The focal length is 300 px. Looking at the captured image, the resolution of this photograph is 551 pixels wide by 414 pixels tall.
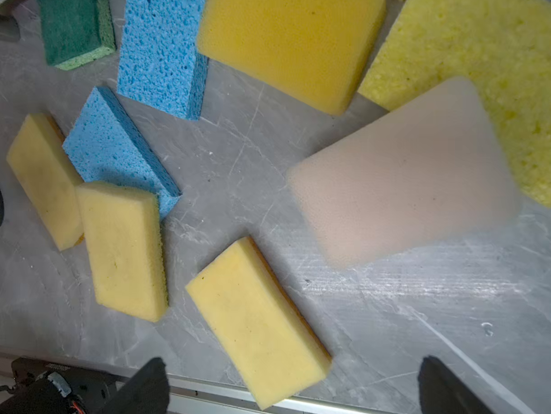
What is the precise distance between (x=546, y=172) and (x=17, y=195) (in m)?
0.511

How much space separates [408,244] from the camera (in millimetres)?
172

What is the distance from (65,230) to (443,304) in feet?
1.143

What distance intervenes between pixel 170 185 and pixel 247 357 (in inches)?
5.89

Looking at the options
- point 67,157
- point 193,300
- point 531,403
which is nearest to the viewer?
point 531,403

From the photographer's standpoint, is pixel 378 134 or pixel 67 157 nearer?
pixel 378 134

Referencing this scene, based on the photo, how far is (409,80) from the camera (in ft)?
0.554

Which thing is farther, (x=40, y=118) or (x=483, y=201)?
(x=40, y=118)

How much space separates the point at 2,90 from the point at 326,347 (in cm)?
43.3

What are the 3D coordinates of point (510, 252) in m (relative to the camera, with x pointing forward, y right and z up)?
(0.177, 0.142, -0.025)

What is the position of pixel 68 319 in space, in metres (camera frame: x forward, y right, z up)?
(0.390, -0.249, -0.127)

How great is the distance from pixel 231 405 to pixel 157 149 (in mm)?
237

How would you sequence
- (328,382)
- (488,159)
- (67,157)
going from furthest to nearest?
(67,157) > (328,382) > (488,159)

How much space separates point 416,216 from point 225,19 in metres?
0.167

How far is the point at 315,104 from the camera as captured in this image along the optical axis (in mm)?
187

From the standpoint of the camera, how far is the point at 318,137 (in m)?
0.214

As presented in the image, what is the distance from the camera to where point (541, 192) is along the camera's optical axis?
0.501 ft

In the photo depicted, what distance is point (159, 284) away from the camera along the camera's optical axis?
0.943ft

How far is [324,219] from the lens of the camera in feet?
0.635

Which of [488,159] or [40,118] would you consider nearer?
[488,159]

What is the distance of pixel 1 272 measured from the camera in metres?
0.438

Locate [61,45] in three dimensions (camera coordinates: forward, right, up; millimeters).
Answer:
(276, -187, 134)

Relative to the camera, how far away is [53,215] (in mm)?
326
